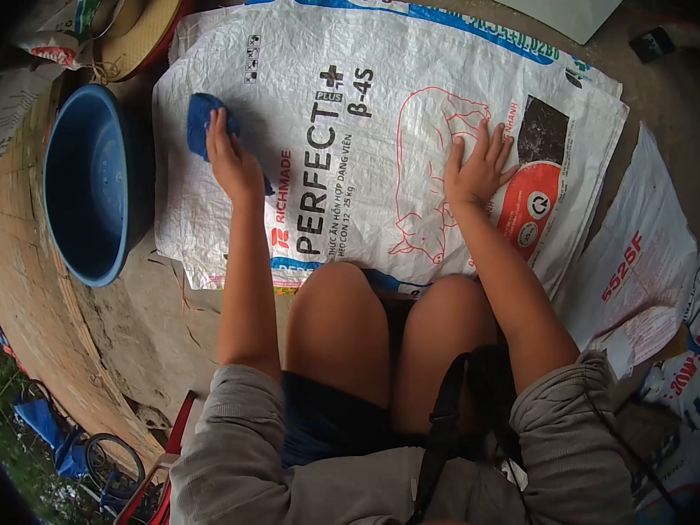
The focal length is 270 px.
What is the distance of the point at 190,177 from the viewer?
0.399 m

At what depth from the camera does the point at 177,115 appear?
0.339m

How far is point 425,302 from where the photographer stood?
16.76 inches

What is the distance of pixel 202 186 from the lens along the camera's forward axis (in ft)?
1.352

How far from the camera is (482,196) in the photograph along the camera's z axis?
1.245 ft

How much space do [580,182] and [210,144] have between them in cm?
62.9

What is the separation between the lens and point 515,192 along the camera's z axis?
0.392 meters

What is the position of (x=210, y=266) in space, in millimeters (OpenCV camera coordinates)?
(-263, 9, 461)

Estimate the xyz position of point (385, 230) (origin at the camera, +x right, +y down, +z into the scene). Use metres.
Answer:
(0.057, -0.052, 0.435)

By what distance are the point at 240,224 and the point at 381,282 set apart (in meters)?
0.262

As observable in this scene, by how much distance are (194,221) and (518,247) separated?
0.581 meters

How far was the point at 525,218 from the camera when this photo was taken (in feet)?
1.292

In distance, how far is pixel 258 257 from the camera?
0.345 m

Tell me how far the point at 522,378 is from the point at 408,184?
322mm

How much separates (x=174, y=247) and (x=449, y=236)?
49.9cm

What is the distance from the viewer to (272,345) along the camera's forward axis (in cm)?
34.8

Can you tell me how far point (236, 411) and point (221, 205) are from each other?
0.345 metres

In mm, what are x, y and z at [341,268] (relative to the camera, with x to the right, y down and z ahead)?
(-14, 10, 426)
